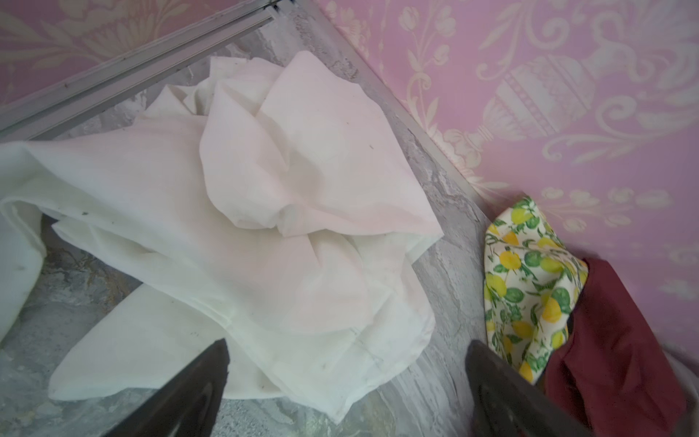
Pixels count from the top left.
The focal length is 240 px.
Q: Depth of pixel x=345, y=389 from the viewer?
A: About 182 millimeters
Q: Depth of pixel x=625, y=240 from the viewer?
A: About 296 millimeters
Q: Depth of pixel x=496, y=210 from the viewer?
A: About 367 millimeters
